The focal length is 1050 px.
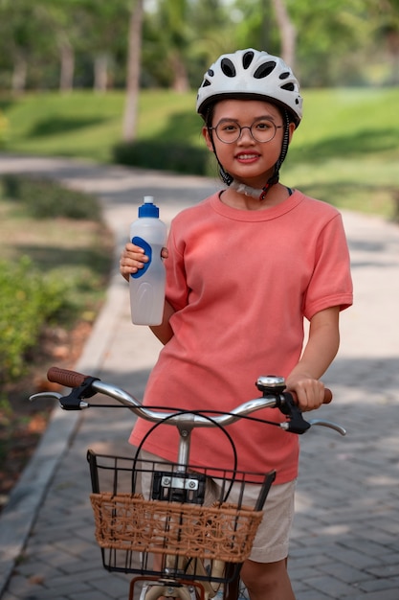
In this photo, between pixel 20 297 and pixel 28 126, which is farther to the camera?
pixel 28 126

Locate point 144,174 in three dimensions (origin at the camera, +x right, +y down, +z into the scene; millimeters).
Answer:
(-1658, -3731, 31266)

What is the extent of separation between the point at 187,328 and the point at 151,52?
221 feet

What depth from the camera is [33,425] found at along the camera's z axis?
22.6 ft

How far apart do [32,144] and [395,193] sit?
113 feet

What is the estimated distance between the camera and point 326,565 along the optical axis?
4.49 metres

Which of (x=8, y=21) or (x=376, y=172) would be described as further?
(x=8, y=21)

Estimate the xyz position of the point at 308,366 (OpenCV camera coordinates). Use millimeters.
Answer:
(274, 167, 2633)

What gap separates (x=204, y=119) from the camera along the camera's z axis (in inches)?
113

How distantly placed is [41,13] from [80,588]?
56055mm

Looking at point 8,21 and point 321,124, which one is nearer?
point 321,124

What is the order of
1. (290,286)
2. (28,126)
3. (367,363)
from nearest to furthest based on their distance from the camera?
(290,286)
(367,363)
(28,126)

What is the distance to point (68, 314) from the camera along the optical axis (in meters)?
10.4

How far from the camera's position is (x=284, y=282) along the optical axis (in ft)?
8.95

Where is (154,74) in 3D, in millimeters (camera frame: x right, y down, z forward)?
(-3157, -15816, 73438)

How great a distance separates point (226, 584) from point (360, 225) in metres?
15.6

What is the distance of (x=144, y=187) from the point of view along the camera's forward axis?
26.7 meters

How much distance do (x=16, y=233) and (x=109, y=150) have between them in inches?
878

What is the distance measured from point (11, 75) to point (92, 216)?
61.0 meters

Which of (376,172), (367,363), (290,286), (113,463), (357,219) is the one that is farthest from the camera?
(376,172)

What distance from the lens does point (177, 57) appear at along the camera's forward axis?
227 feet

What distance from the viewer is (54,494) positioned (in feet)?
17.8

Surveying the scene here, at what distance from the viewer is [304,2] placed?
37.4m
